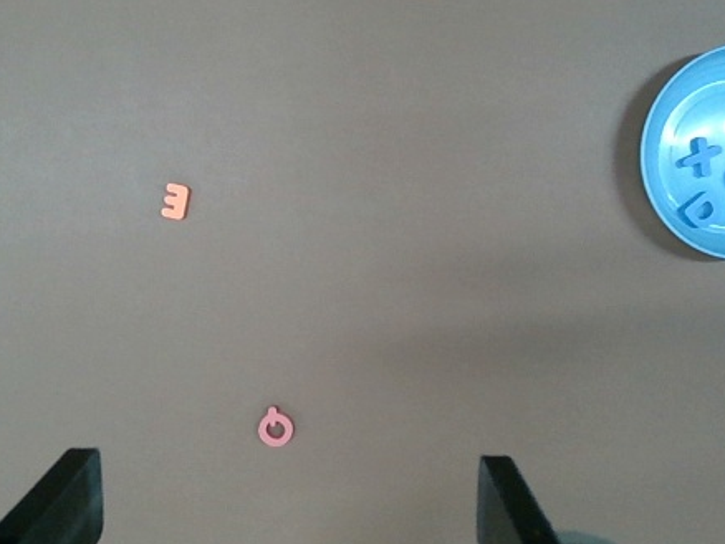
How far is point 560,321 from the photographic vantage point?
24.79 inches

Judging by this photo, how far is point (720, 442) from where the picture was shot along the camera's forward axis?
25.73 inches

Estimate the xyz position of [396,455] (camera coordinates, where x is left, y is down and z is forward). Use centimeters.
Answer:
(-3.2, 17.9, 63.7)

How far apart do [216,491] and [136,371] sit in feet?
0.467

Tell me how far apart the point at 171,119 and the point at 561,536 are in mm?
557

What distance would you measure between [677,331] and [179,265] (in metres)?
0.485

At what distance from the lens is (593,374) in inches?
25.12

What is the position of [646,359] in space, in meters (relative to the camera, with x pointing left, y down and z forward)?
(-0.275, 0.085, 0.639)

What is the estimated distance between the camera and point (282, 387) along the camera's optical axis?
62.2cm

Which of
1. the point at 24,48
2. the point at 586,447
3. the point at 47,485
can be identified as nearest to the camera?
the point at 47,485

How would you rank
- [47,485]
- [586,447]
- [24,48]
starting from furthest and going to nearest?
[586,447]
[24,48]
[47,485]

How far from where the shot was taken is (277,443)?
0.622m

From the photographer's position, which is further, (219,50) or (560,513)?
(560,513)

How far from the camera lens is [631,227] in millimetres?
623

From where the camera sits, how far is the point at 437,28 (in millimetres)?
590

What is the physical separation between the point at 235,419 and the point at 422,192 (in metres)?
0.283

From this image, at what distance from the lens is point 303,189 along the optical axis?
0.600 meters

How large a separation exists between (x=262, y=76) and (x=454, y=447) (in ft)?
1.314

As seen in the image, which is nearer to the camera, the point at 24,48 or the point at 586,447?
the point at 24,48

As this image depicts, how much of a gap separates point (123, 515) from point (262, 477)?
0.143 meters

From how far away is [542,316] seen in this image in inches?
24.73

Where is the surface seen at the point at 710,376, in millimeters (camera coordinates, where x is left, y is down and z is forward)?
(-340, 101, 645)
